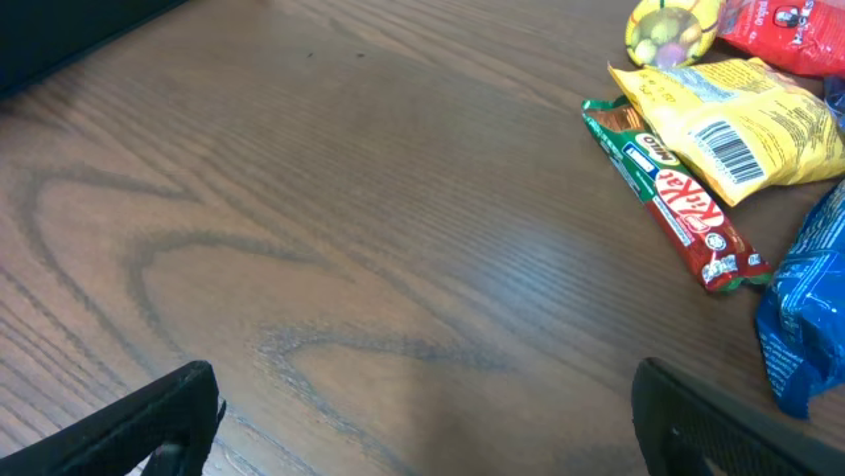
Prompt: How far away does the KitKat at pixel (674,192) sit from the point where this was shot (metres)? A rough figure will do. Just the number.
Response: 0.23

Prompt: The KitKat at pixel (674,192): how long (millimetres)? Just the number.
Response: 137

